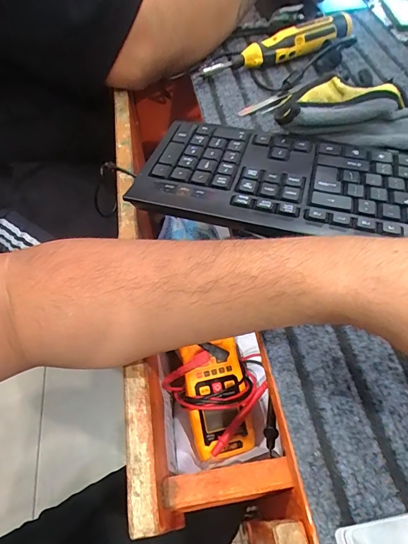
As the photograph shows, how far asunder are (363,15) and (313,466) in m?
0.619

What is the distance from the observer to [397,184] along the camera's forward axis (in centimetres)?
31.2

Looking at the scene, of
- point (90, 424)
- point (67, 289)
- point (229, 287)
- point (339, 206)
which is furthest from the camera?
point (90, 424)

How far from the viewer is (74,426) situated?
0.986 meters

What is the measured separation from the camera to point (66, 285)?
0.218 meters

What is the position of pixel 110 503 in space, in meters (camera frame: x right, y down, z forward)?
(-0.106, 0.263, 0.409)

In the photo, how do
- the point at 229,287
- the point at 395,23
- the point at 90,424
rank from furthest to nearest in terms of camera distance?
1. the point at 90,424
2. the point at 395,23
3. the point at 229,287

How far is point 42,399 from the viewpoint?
3.216 feet

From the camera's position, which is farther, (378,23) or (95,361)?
(378,23)

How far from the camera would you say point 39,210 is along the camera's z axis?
0.612 meters

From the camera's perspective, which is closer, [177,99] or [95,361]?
[95,361]

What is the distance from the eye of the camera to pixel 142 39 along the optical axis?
0.399 meters

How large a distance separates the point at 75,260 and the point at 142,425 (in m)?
0.114

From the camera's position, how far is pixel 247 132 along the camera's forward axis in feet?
1.199

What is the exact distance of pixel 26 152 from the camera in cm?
57.9

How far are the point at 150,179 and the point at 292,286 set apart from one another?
19.5 centimetres

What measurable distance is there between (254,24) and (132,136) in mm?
265

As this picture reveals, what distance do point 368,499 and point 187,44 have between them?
0.482 metres

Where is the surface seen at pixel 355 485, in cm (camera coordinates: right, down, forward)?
(8.8, 12.4, 20.9)

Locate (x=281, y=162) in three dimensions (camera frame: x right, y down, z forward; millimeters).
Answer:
(72, -101, 333)

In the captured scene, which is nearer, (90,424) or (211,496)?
(211,496)

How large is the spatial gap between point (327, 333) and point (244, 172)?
0.515 ft

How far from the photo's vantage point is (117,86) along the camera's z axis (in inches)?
17.42
